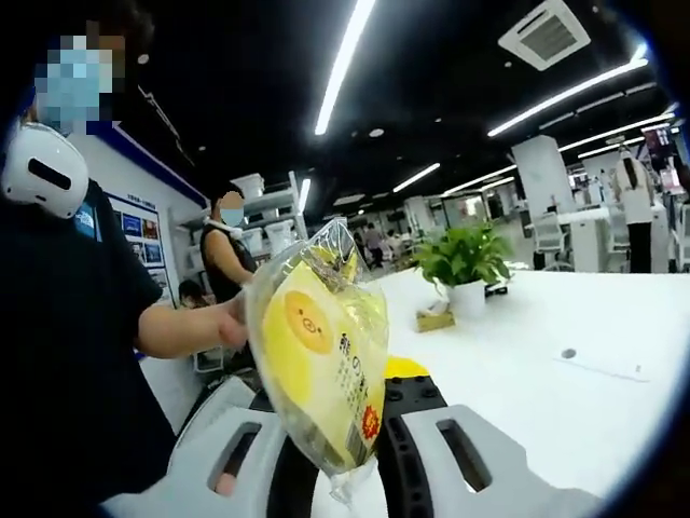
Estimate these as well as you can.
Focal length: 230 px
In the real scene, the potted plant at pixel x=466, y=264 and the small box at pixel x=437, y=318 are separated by 0.20 m, point to point.
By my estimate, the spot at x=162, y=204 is 1.84 m from the camera.
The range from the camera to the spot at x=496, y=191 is 4.43 m.
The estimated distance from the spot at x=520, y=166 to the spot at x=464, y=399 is 5.73 m.
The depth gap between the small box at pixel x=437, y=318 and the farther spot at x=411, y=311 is 0.26 m.
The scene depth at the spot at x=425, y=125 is 3.05 m.
